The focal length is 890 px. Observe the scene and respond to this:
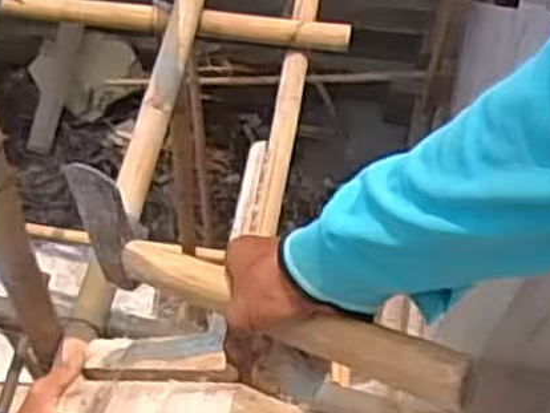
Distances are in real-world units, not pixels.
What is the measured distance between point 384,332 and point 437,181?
0.147 meters

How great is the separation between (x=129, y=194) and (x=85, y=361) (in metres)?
0.945

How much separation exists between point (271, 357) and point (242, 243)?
0.085 m

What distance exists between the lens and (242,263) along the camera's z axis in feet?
2.000

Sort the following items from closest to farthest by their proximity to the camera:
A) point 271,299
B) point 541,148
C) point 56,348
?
point 541,148, point 271,299, point 56,348

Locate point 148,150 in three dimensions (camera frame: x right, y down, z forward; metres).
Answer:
(-0.263, -0.116, 1.829)

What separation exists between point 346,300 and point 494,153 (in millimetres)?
173

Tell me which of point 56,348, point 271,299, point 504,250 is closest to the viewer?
point 504,250

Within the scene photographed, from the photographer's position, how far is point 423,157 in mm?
475

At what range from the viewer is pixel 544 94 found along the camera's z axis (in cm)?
40.1

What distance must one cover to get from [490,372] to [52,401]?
50.12 inches

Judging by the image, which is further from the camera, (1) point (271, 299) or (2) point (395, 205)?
(1) point (271, 299)

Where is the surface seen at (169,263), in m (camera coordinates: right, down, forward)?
(-0.080, 0.043, 0.669)

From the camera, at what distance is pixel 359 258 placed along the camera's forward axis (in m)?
0.527

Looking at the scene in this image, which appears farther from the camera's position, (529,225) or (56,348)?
(56,348)

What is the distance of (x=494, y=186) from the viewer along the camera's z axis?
16.81 inches

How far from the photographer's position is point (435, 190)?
18.00 inches

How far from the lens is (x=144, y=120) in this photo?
181.3 cm

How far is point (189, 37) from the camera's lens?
1.944 m

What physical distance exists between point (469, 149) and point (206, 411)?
294 millimetres

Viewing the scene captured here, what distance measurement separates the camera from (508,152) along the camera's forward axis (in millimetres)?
423

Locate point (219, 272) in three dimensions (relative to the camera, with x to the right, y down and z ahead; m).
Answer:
(-0.040, 0.048, 0.649)

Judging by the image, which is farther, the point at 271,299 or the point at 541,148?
the point at 271,299
